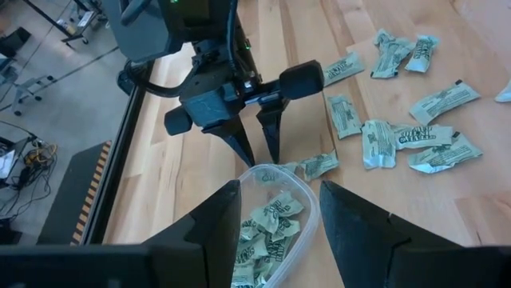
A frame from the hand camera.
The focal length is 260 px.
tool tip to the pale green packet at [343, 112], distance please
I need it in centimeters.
roughly 22.4 cm
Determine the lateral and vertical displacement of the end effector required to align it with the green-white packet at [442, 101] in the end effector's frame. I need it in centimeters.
17.7 cm right, then 1.0 cm up
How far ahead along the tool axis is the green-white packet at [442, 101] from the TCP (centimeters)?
roughly 16.4 cm
